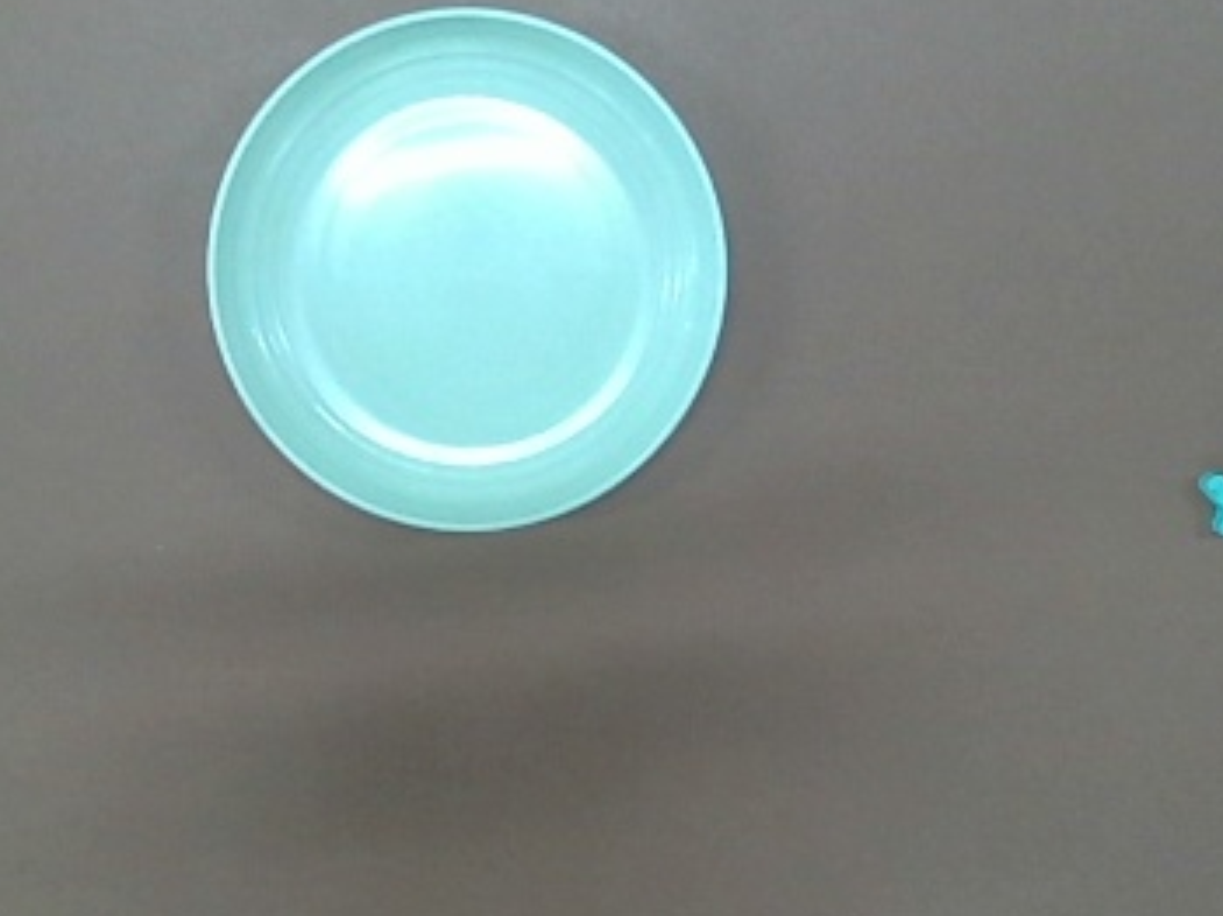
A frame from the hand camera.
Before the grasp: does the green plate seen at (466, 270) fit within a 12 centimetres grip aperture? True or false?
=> False.
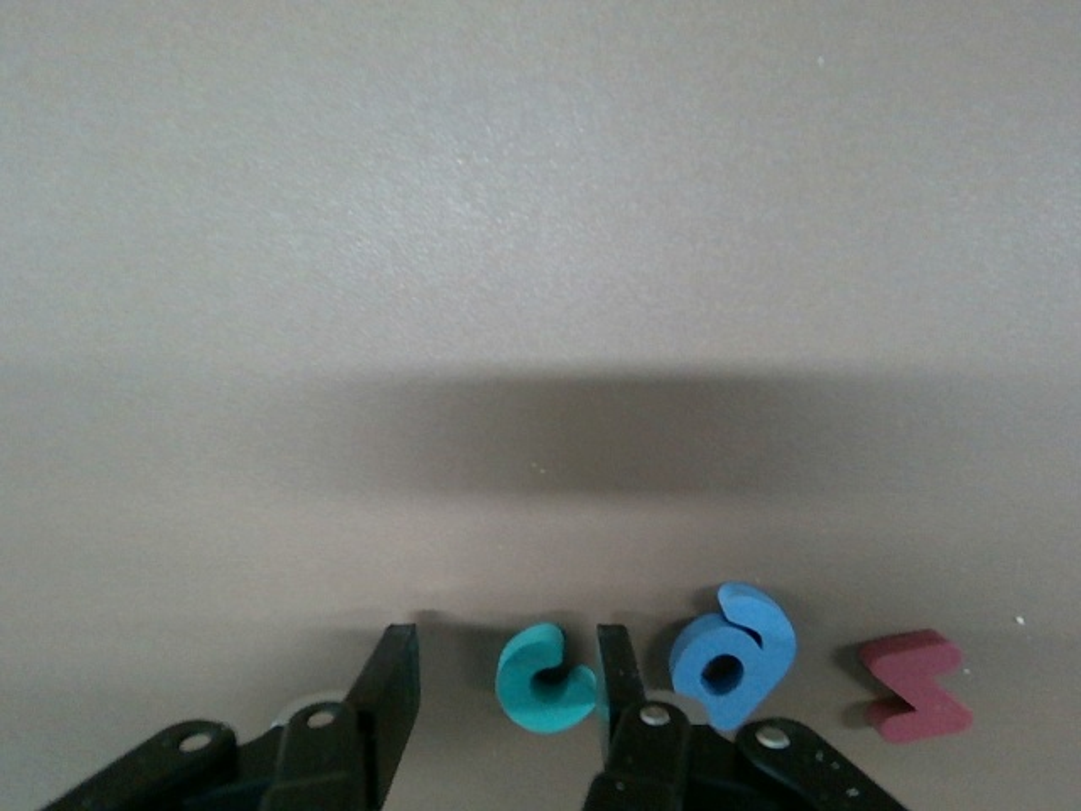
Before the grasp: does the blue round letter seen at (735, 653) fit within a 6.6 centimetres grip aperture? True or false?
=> True.
